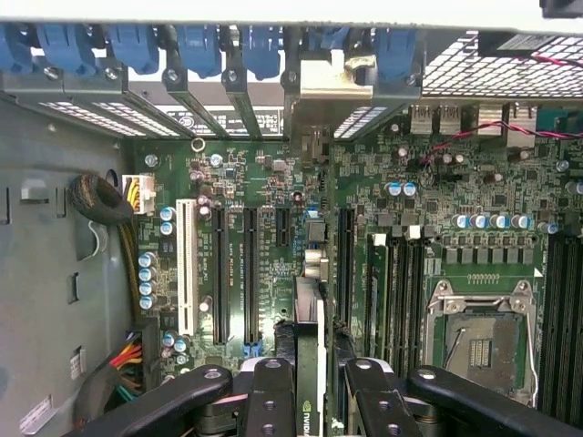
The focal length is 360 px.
Question: What's the range from the camera to pixel <218, 50>?
Answer: Approx. 4.4 in.

Question: In this picture, how far from the camera is pixel <261, 259>?
Answer: Approx. 9.3 in.

Question: What distance separates pixel <551, 199> from the camera?
Answer: Approx. 9.4 in.

Question: Report the point-to-point distance between pixel <186, 180> and pixel <266, 114>.
Answer: Approx. 3.4 in.

Question: Check whether the distance from the camera to pixel <246, 58> is below 2 in.
Answer: No.

Question: What's the camera depth reading for pixel <186, 180>?
Answer: Approx. 9.1 in.

Question: Kindly provide the distance between pixel <218, 50> and pixel <246, 58>.
Answer: Approx. 0.4 in.

Question: What's the camera depth reading for pixel <266, 114>?
Answer: Approx. 6.6 in.

